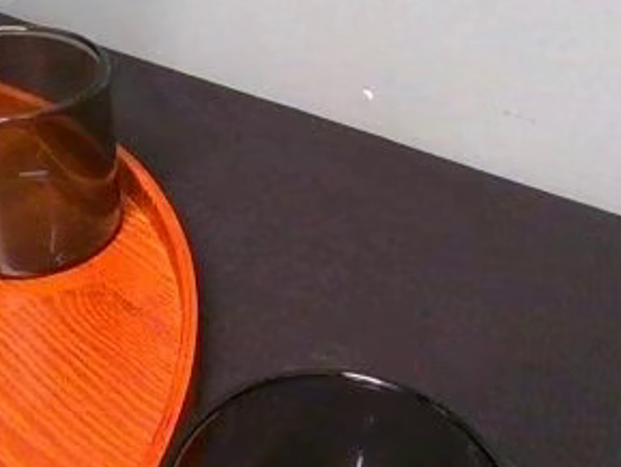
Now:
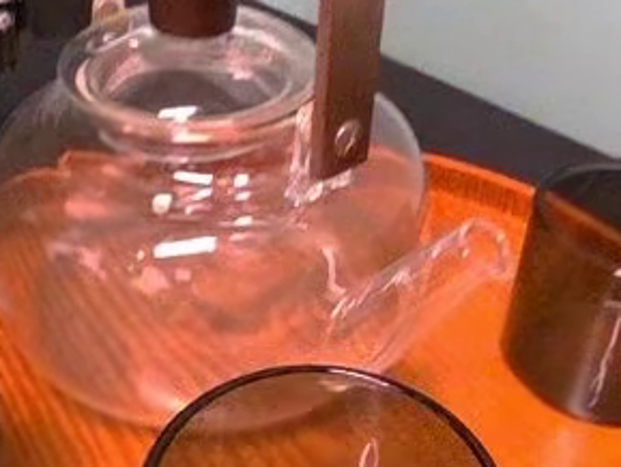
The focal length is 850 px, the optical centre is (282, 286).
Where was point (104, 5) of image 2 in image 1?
out of view
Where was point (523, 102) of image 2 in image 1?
[40, 12]
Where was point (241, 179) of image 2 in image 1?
out of view
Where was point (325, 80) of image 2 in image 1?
out of view
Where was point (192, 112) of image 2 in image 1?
out of view
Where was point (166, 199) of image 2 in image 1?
out of view
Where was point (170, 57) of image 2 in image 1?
out of view
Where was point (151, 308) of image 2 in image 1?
out of view
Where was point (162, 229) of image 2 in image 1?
out of view
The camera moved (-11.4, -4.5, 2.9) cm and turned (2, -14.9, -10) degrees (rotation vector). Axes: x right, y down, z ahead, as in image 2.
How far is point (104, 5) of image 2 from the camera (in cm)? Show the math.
In image 1: out of view, so can't triangulate
Estimated depth ≈ 27.3 cm
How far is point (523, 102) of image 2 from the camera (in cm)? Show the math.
In image 1: (40, 12)
Lens distortion: small
Without the rotation = (40, 12) rotated by (-2, 14.9, 10) degrees = (314, 35)
Shift in x = 314 - 523 = -209 px
Pixels from centre = 314 - 282 = 32 px
Depth = (focal length * move right - pixels from centre * move ahead) / shift = (850 * (-11.4) - 32 * 2.9) / (-209) = (-9690 - 92.8) / (-209) = -9782.8 / (-209) = 46.8 cm
